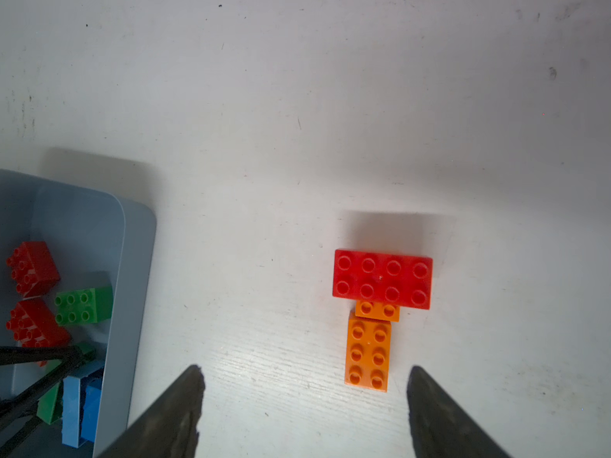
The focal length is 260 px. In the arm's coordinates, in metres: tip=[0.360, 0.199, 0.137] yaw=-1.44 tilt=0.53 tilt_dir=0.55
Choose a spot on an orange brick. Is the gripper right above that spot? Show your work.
Orange brick: at (367, 353)
Spot straight below the gripper: (336, 298)
Gap right in the image ~ 0.025 m
Gap up in the image ~ -0.033 m
Image right, in the arm's axes = (cos(yaw), sin(yaw)) = (cos(-1.44), sin(-1.44)) = (0.130, -0.991)
Image up, in the arm's axes = (-sin(yaw), cos(yaw)) = (0.991, 0.130)
Move = gap right * image right + gap up * image up = 0.025 * (0.130, -0.991) + (-0.033) * (0.991, 0.130) = (-0.029, -0.029) m
New position = tip + move = (0.360, 0.199) + (-0.029, -0.029) = (0.331, 0.170) m
Distance to move = sqrt((-0.029)**2 + (-0.029)**2) = 0.041 m
Lined up (within 0.02 m)? 0.041 >= 0.02, so no
